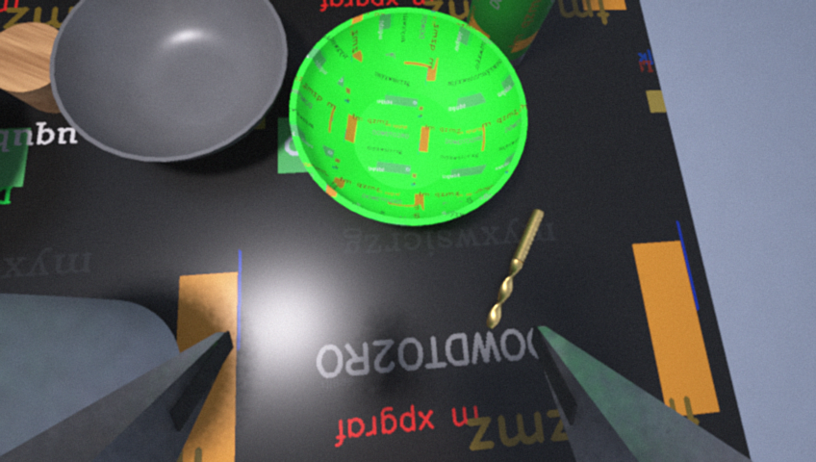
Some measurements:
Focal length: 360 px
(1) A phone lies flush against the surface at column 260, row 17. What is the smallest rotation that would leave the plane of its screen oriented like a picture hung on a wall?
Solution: 31°.
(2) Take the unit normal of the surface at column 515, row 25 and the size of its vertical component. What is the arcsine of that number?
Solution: 0°.
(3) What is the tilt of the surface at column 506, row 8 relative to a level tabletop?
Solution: 90°.
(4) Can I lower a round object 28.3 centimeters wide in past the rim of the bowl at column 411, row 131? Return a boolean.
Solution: False
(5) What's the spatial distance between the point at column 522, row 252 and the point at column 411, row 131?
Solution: 13.6 centimeters.
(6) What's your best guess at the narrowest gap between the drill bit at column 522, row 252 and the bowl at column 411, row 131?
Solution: 4.9 centimeters.
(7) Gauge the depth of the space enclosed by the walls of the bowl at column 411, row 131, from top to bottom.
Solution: 4.8 centimeters.
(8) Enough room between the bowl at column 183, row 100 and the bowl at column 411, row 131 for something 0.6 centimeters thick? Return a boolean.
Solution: True
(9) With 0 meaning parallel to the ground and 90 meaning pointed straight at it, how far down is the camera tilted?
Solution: 78°.
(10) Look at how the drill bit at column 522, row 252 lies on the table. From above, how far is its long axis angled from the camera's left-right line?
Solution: 64°.
